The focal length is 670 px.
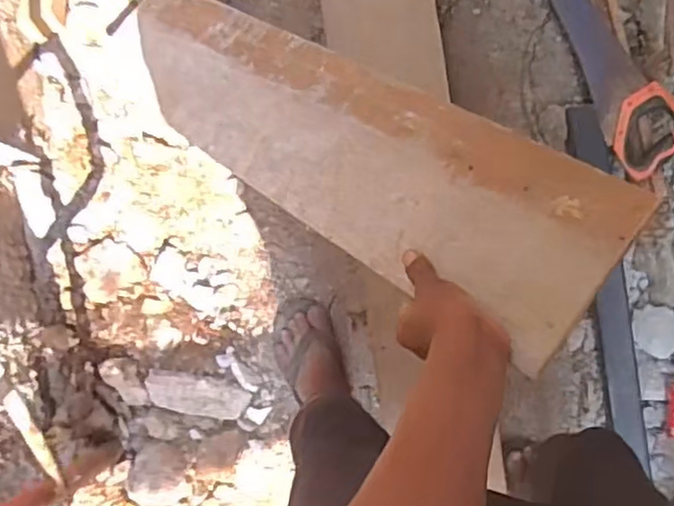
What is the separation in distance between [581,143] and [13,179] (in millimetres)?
948

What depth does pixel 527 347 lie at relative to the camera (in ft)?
1.713

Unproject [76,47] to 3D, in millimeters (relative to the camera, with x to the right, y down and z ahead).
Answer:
(-416, -334, 1165)

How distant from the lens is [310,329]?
1138mm

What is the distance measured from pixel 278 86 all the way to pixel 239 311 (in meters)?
0.495

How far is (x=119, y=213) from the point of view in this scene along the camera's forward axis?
1.205 metres

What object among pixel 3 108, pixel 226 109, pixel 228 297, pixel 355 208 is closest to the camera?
pixel 355 208

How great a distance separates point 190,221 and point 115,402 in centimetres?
33.7

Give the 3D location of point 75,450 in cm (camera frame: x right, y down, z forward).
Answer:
(-44.3, 34.3, 120.7)

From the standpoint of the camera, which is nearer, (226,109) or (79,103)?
(226,109)

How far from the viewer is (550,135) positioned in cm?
111.1

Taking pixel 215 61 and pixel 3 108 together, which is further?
pixel 3 108

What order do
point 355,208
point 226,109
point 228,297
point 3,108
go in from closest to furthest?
point 355,208 → point 226,109 → point 3,108 → point 228,297

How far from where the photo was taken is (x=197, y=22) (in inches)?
36.45

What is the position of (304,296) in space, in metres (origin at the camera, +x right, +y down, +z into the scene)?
(-0.050, 0.076, 1.154)

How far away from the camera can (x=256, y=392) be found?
3.833 ft

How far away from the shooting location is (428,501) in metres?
0.388

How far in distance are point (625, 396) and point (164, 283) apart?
82.1cm

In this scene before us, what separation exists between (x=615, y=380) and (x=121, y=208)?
0.902 m

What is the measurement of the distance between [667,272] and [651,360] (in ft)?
0.511

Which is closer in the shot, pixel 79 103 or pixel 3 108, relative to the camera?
pixel 3 108

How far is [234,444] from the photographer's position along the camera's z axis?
1168 millimetres

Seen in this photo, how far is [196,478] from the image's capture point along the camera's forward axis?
1.165 meters
